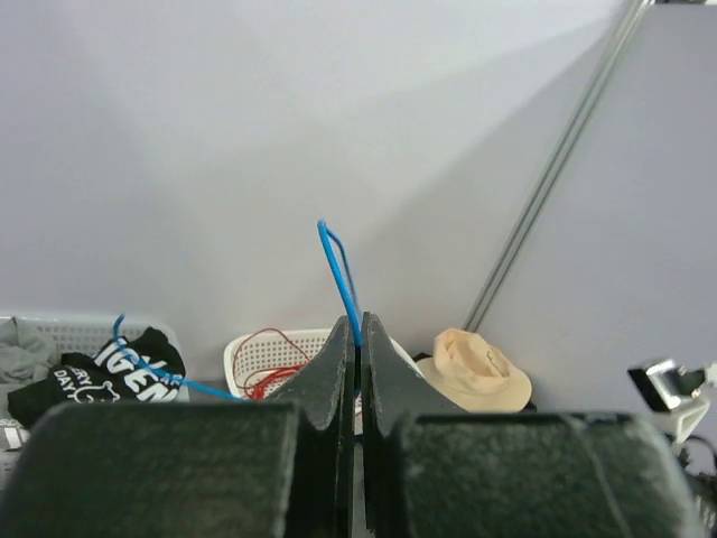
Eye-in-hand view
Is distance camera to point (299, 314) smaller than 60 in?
yes
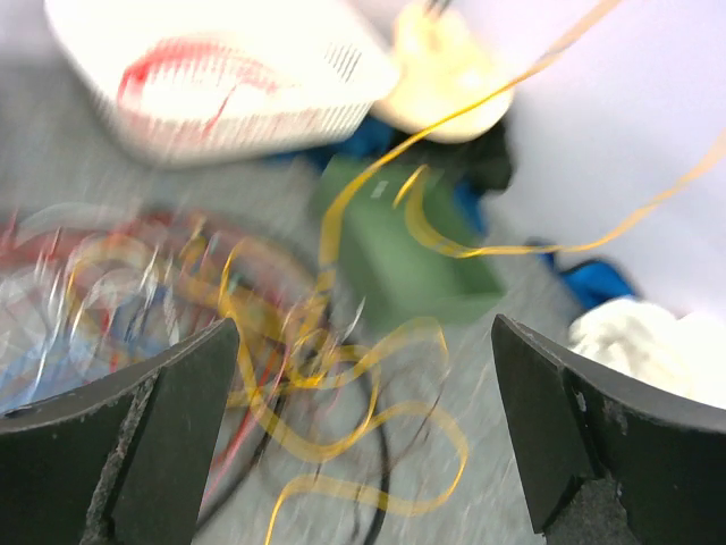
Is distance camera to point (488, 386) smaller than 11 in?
no
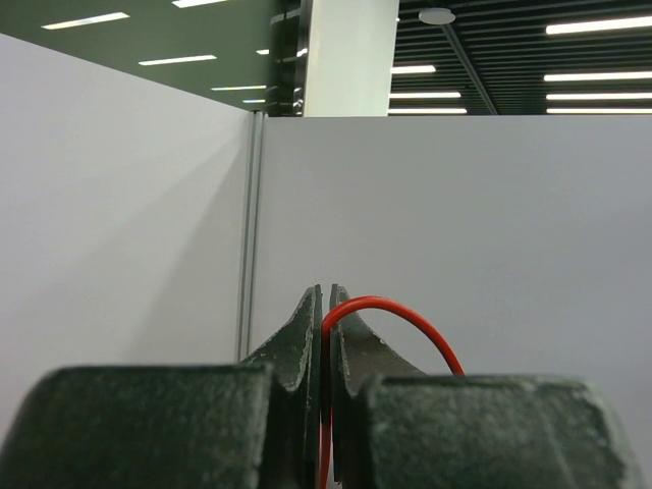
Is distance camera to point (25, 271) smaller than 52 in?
yes
